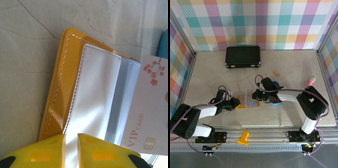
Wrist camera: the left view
In end-effector terms, how much left/right and up/down until the tool tip points at the white VIP credit card at 154,105?
Right by 7.2cm, up by 0.5cm
How far does the camera sit from the white VIP credit card at 154,105?
Roughly 12.2cm
